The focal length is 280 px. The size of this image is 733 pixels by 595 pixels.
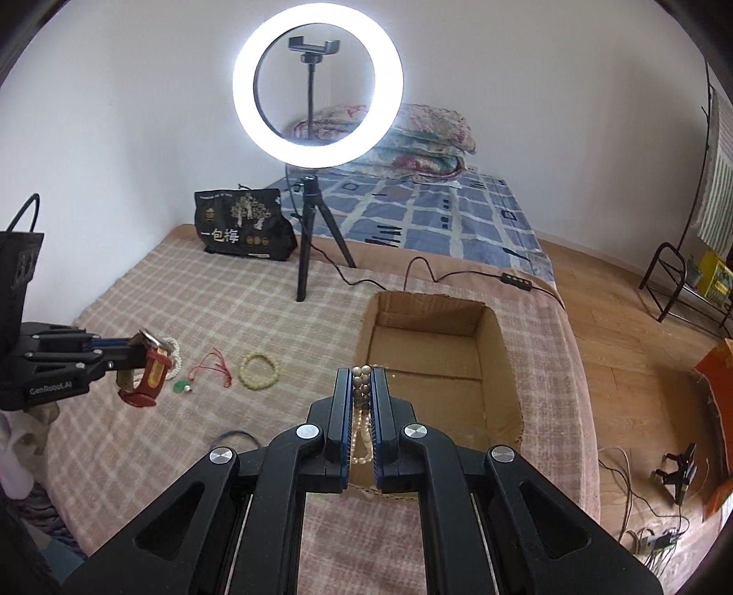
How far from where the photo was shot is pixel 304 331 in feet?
1.33

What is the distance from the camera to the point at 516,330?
1.337 ft

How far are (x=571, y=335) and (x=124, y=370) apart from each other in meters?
0.63

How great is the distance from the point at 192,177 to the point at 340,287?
0.60m

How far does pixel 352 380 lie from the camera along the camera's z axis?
0.368 ft

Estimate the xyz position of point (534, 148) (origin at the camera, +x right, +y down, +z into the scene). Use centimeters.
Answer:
(93.2, -82.9, 112.6)

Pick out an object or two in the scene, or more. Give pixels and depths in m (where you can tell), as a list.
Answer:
- open cardboard box (497, 339): 0.323 m
- hanging pearl necklace (362, 412)

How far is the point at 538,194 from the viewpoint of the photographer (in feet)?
4.18

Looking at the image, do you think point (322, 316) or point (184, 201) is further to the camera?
point (184, 201)

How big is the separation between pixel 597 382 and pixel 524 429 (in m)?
0.72

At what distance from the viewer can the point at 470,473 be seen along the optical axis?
0.06 meters

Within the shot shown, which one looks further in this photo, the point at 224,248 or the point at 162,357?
the point at 224,248

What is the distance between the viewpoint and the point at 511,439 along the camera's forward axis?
0.23 meters

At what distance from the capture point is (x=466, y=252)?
62.2 cm

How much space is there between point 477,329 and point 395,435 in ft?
1.14

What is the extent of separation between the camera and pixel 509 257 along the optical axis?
0.62 m

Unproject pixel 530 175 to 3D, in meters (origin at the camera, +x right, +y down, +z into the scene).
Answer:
(0.934, -0.708, 1.230)
